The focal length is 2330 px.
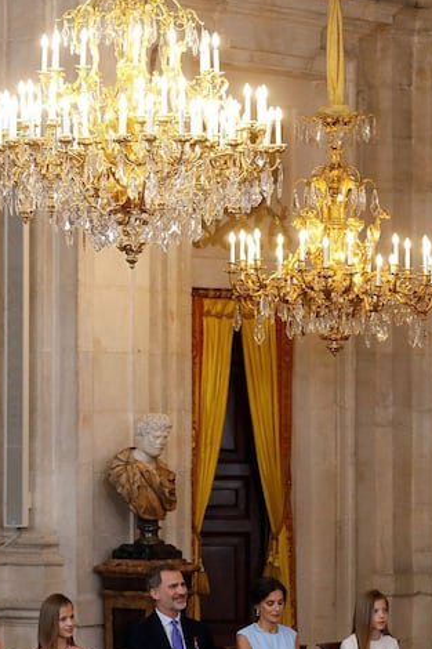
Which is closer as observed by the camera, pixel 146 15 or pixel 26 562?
pixel 146 15

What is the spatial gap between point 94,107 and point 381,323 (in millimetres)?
5581

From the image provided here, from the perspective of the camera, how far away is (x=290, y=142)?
16.1 meters

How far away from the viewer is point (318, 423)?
16200mm

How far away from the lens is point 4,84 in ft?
46.2

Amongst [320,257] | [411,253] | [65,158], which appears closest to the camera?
[65,158]

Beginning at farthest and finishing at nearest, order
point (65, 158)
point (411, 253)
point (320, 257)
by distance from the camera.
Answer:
point (411, 253), point (320, 257), point (65, 158)

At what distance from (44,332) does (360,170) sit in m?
3.50

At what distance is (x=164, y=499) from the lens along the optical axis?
1383 centimetres

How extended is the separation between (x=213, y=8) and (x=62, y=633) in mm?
5426

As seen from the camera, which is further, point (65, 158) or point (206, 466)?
point (206, 466)

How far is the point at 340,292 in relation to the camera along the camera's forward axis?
13490 millimetres

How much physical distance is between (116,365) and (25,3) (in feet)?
7.45

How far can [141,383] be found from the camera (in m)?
14.4

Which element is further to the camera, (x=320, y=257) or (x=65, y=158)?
(x=320, y=257)

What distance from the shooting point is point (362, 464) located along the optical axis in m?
16.5

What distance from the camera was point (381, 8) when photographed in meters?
16.5

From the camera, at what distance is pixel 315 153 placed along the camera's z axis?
1631 centimetres

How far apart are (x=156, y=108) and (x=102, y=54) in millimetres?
3410

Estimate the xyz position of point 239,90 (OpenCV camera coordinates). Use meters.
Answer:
(0.16, -1.59, 15.78)

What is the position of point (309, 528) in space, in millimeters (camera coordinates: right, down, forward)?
(653, 1416, 16175)

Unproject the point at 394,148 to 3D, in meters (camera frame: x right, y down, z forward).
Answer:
(1.28, -1.27, 16.76)

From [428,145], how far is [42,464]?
4.36m
